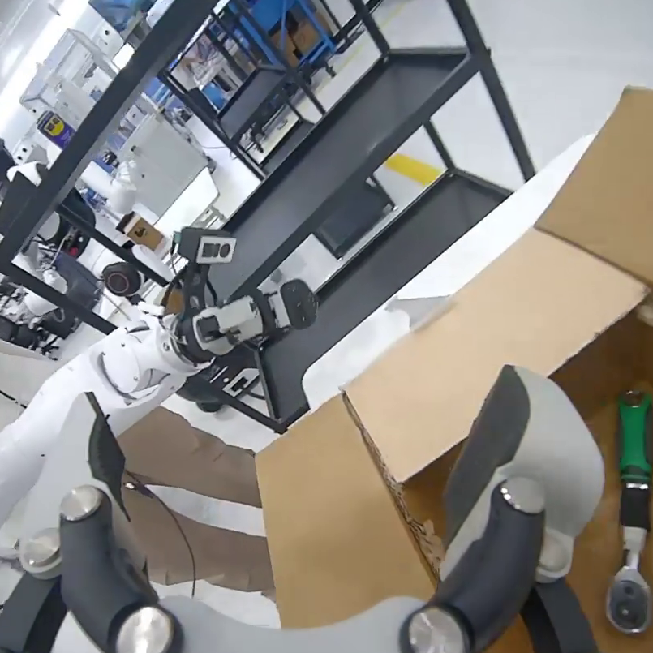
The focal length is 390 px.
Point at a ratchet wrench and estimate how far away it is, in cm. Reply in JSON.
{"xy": [632, 509], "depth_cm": 30.2}
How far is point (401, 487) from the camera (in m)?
0.312
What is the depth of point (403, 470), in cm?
30.2
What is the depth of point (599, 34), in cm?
142.4
